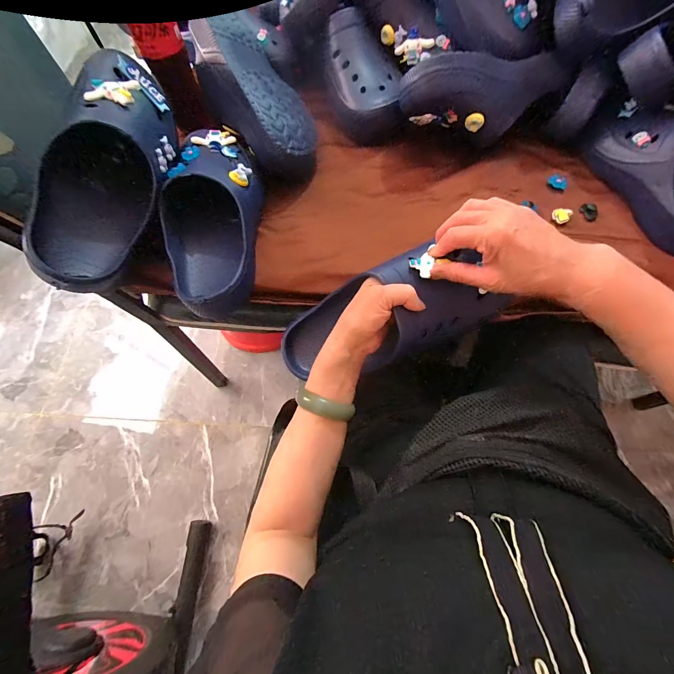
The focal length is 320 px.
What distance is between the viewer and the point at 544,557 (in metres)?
0.196

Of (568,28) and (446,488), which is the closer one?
(446,488)

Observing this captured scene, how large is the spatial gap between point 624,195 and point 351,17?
47.0 cm

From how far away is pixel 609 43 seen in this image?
401 millimetres

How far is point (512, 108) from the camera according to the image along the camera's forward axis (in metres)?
0.445

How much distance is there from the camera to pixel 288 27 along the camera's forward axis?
50.1 cm

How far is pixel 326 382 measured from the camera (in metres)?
0.327

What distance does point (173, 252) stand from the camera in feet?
1.298

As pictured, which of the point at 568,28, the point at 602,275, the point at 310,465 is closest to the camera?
the point at 602,275

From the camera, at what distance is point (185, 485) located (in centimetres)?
88.1

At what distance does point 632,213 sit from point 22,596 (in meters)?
0.922

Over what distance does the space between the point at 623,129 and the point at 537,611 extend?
0.582 m

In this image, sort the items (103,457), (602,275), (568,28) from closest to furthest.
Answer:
(602,275) < (568,28) < (103,457)

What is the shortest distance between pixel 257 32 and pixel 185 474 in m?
1.010

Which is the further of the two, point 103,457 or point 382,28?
point 103,457

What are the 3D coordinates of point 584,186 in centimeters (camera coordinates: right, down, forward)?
(35.7, -21.7, 45.9)

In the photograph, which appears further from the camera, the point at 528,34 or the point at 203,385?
the point at 203,385

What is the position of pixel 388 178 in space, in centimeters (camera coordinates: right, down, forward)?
(7.8, -23.7, 47.8)

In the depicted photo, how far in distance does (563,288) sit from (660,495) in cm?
101.1

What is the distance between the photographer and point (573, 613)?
17.3cm

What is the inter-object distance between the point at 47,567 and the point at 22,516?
57.3 centimetres

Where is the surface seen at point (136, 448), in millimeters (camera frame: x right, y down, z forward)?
(-574, 320, 913)

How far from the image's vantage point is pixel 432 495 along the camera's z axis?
0.271m
